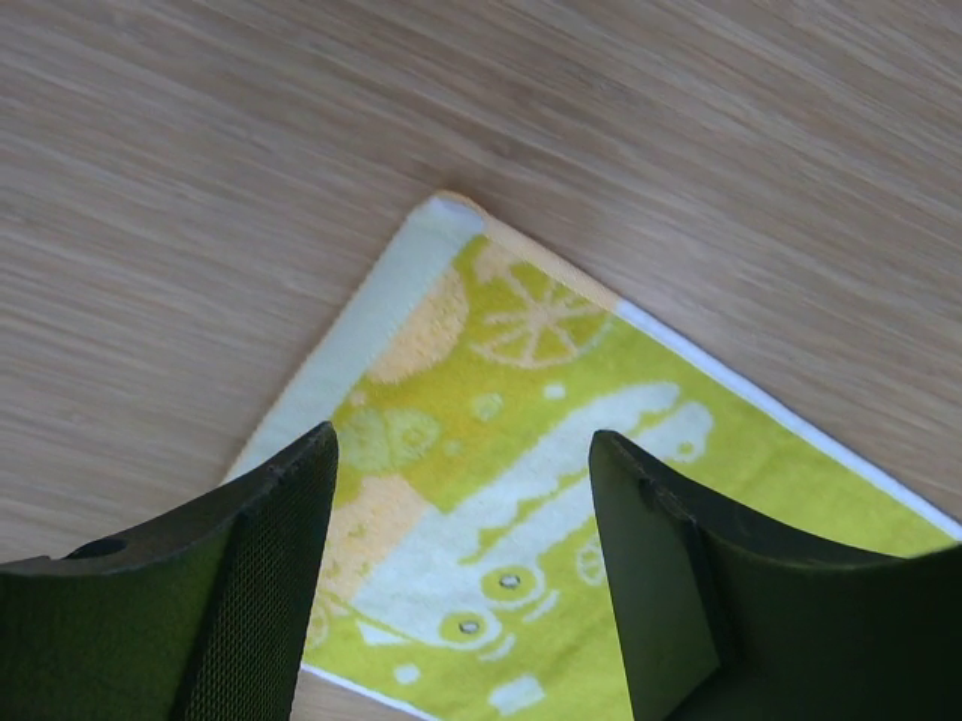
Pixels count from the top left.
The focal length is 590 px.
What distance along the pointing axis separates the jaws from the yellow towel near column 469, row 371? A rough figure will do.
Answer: about 6 centimeters
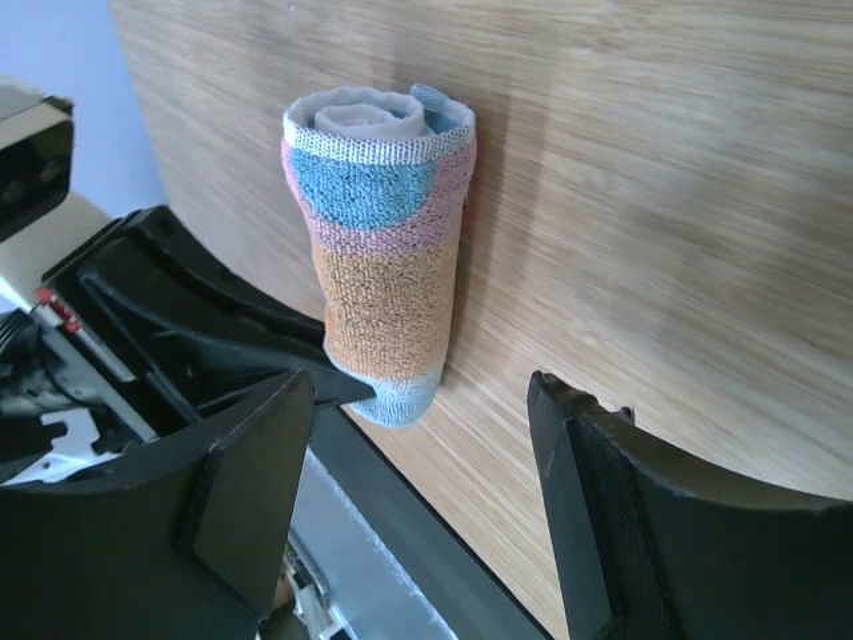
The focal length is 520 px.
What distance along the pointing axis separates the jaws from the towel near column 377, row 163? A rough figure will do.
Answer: about 5 centimeters
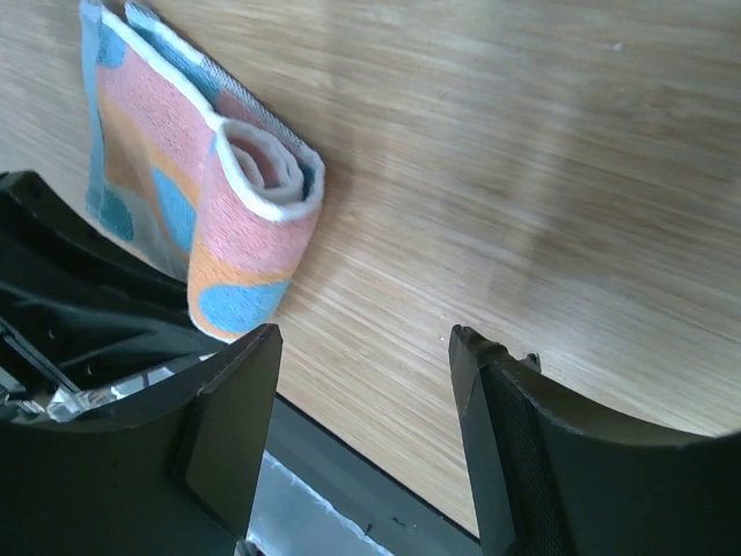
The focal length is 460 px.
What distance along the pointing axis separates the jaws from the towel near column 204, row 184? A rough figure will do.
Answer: about 5 centimeters
